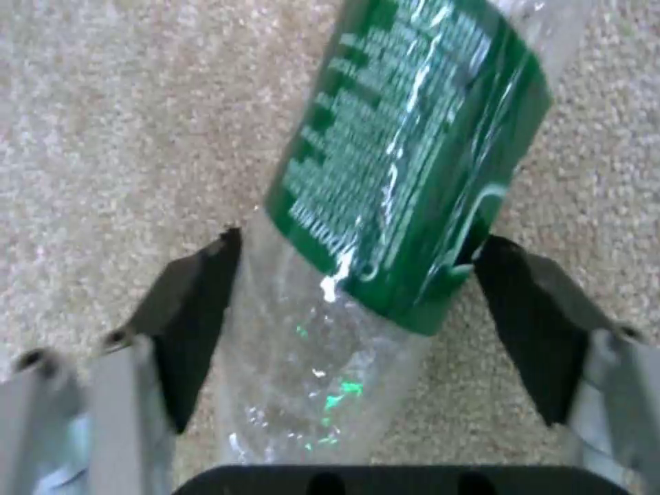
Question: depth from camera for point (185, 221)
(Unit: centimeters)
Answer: about 14.8 cm

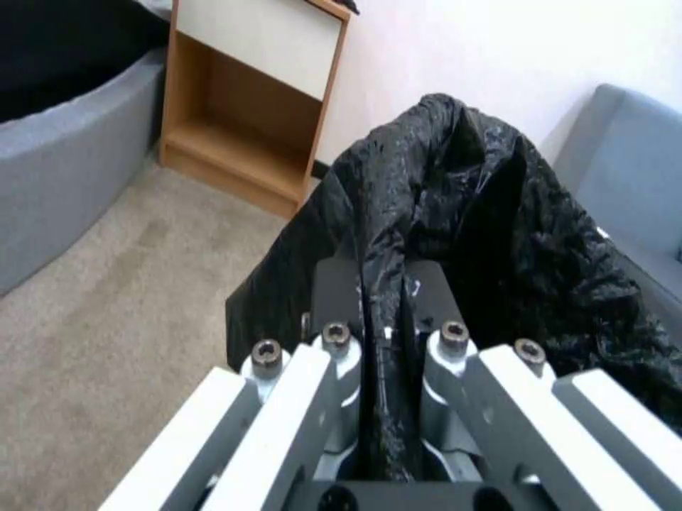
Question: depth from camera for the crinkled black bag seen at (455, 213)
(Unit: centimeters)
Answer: about 17.4 cm

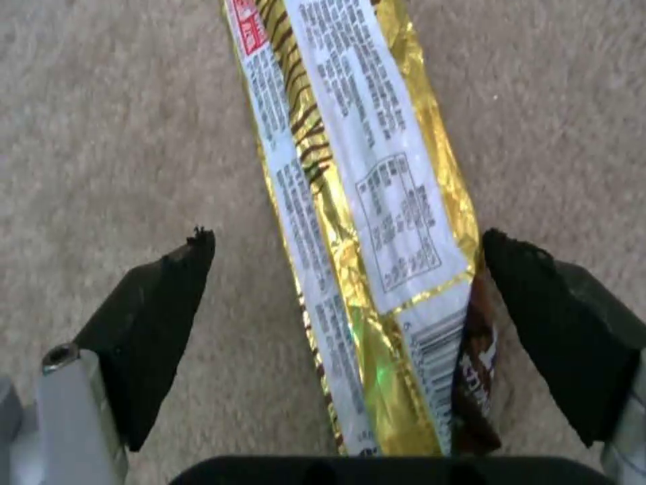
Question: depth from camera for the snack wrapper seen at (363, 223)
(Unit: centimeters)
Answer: about 12.1 cm

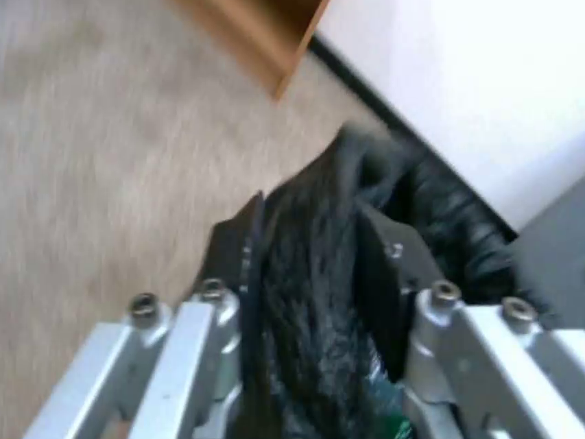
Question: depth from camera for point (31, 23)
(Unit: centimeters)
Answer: about 46.0 cm

